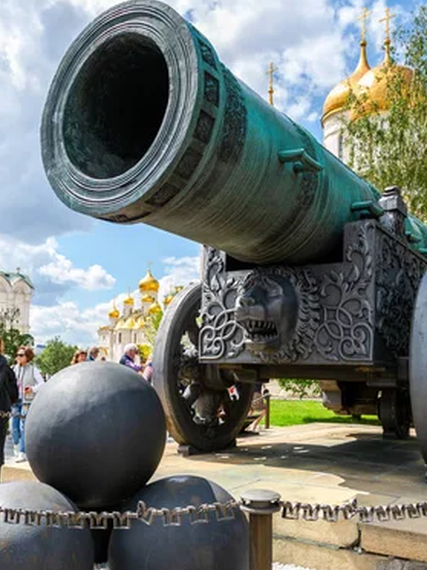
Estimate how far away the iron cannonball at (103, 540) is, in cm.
317.9
